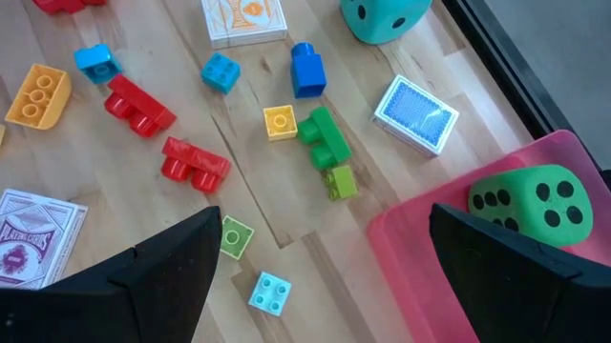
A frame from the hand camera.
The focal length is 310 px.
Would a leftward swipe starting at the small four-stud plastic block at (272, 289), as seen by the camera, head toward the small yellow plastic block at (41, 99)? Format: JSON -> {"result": "yes"}
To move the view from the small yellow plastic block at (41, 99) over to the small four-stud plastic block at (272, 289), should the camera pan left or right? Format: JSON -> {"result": "right"}
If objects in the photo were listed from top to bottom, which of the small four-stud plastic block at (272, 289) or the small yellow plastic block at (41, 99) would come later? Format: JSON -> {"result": "the small four-stud plastic block"}
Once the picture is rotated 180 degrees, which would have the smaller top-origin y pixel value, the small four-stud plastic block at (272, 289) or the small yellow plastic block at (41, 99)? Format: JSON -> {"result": "the small four-stud plastic block"}
